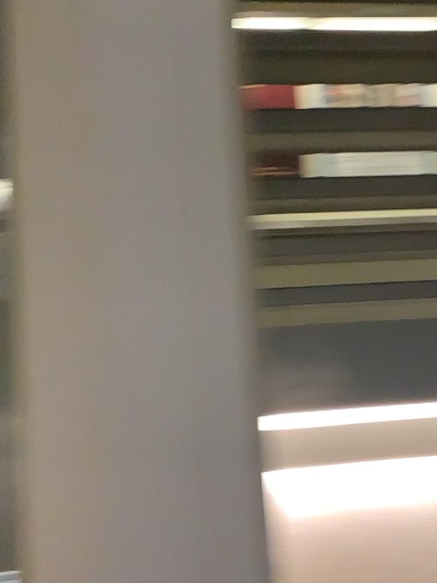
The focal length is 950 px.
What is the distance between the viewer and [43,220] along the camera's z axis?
4.68 feet

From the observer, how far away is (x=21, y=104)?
1390 millimetres

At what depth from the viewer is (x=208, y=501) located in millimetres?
1441

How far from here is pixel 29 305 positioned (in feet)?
4.66

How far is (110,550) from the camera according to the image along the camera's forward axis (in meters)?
1.43

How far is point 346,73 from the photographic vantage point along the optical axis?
300cm

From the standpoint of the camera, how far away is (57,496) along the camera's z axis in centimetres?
143
